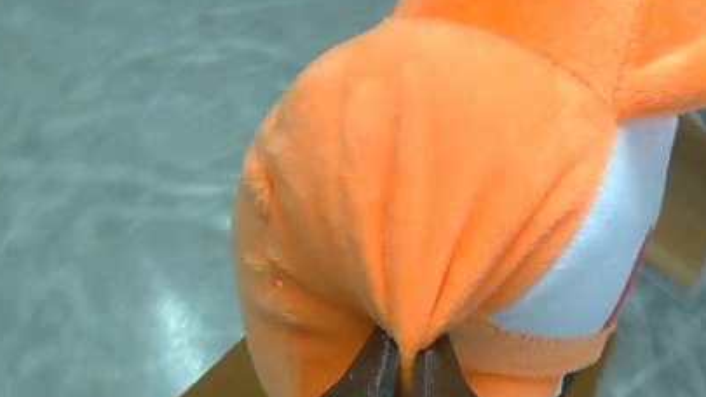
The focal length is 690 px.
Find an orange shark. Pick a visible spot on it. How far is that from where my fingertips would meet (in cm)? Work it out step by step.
Where the fingertips would meet: pixel (409, 338), depth ≈ 14.9 cm
Orange shark: pixel (454, 180), depth ≈ 12.9 cm
Forward = object depth − fingertip depth = 12.9 − 14.9 = -2.0 cm
Right of the fingertips ≈ 0.9 cm
Down from the fingertips ≈ -3.2 cm
Distance = √(forward² + right² + down²) = √((-2.0)² + 0.9² + (-3.2)²) = 3.9 cm
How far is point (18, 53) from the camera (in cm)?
46.4
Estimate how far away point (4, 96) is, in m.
0.44
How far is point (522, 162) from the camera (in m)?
0.13
